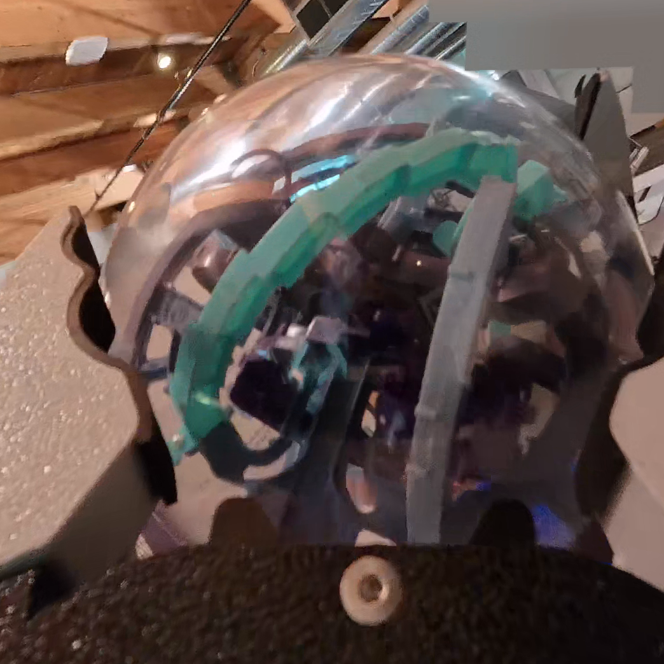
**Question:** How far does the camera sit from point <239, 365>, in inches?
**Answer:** Roughly 4.7 inches.

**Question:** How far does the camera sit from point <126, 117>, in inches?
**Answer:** Roughly 186.5 inches.

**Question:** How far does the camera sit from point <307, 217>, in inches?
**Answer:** Roughly 4.5 inches.

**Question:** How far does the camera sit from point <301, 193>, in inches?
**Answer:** Roughly 4.6 inches.

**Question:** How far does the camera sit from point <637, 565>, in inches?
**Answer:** Roughly 2.7 inches.

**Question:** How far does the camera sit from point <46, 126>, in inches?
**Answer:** Roughly 168.5 inches.

